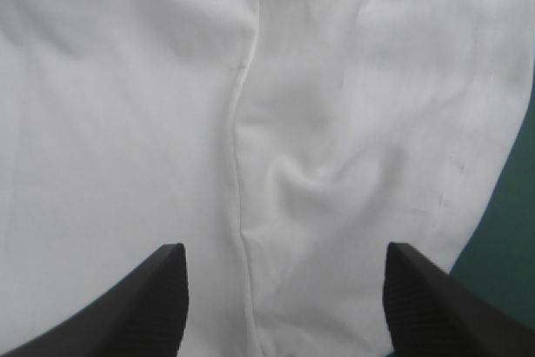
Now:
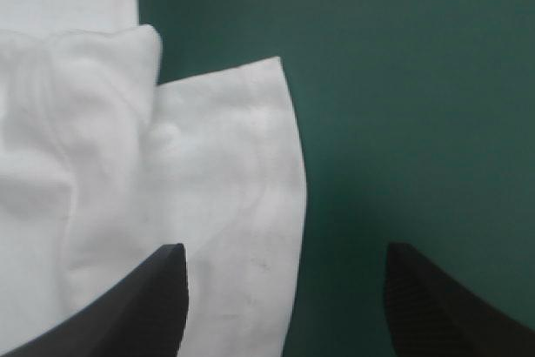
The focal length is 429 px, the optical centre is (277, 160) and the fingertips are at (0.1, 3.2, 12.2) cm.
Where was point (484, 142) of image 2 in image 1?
out of view
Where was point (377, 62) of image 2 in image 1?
out of view
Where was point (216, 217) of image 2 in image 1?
[403, 102]
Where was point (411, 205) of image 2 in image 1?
out of view
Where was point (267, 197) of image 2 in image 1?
[477, 90]
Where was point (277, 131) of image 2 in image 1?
[510, 13]
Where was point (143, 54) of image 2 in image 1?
out of view
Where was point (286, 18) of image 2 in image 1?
out of view
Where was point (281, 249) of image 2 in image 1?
[485, 153]
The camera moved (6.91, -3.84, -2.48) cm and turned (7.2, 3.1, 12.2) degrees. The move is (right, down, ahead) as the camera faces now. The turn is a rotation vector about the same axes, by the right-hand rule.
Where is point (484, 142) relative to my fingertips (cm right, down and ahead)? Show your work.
In image 1: out of view, so can't triangulate
Depth by eye ~ 19.0 cm
Right of the camera = (x - centre x) * depth / focal length = (484 - 277) * 19.0 / 429 = 9.2 cm
Down from the camera = (y - centre y) * depth / focal length = (142 - 160) * 19.0 / 429 = -0.8 cm
From the fingertips = (right, down, depth) - fingertips = (9.2, -0.8, 19.0) - (0.1, 3.2, 12.2) = (9.1, -4.0, 6.8) cm
Would the fingertips close on that exact spot? no
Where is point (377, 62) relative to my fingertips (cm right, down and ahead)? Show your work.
In image 1: out of view, so can't triangulate
Depth by eye ~ 20.0 cm
Right of the camera = (x - centre x) * depth / focal length = (377 - 277) * 20.0 / 429 = 4.7 cm
Down from the camera = (y - centre y) * depth / focal length = (62 - 160) * 20.0 / 429 = -4.6 cm
From the fingertips = (right, down, depth) - fingertips = (4.7, -4.6, 20.0) - (0.1, 3.2, 12.2) = (4.6, -7.8, 7.8) cm
Would the fingertips close on that exact spot? no
